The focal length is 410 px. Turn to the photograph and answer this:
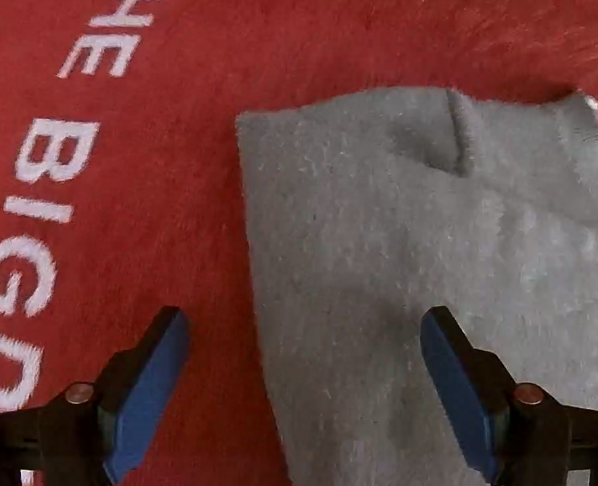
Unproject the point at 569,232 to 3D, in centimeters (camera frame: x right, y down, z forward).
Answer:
(12.5, -0.2, 15.7)

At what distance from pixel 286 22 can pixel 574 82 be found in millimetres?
161

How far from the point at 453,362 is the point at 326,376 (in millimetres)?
42

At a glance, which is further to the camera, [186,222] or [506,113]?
[506,113]

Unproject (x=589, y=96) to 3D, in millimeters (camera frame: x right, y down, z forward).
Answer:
(172, -82, 181)

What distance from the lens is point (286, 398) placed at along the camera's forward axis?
120 mm

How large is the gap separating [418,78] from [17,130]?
0.597 feet

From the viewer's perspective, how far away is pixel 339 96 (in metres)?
0.150

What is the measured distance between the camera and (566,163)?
172 millimetres

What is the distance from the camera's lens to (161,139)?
5.59 inches

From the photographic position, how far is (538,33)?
0.146 meters

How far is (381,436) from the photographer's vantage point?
4.59 inches

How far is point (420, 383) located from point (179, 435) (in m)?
0.081

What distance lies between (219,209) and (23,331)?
0.280ft

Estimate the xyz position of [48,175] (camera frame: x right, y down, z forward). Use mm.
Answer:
(-95, -23, 130)

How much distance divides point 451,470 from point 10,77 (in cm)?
23.5

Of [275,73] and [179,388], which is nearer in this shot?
[179,388]

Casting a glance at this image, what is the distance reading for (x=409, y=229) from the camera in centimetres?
13.4

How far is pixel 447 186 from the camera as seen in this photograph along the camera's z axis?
14.2 cm

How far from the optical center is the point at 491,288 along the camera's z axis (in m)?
0.139

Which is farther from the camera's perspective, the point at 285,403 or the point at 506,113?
the point at 506,113
